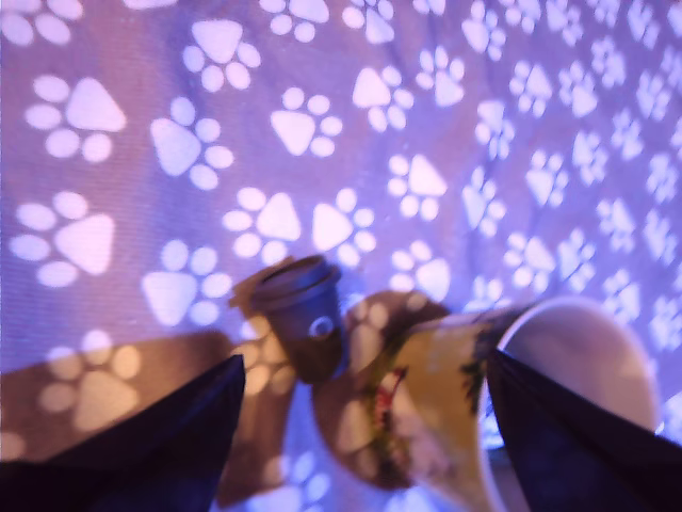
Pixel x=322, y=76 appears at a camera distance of 220 millimeters.
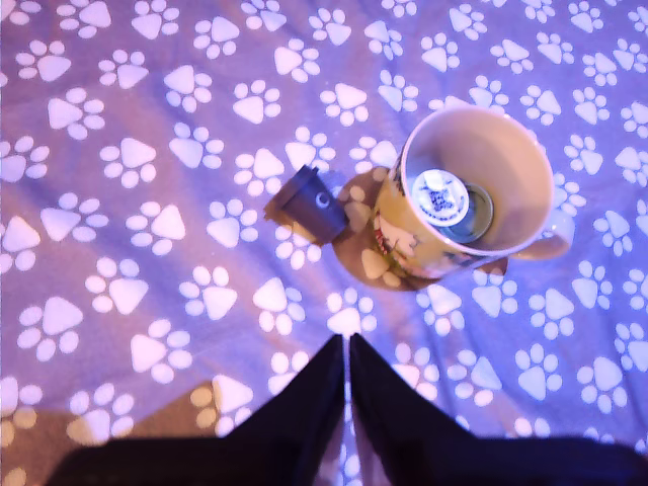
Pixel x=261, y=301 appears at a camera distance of 267 millimeters.
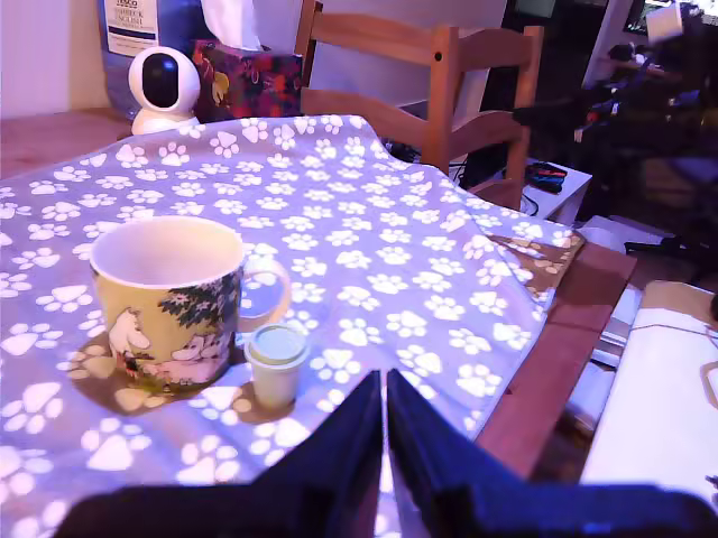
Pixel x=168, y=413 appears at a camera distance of 282 millimeters.
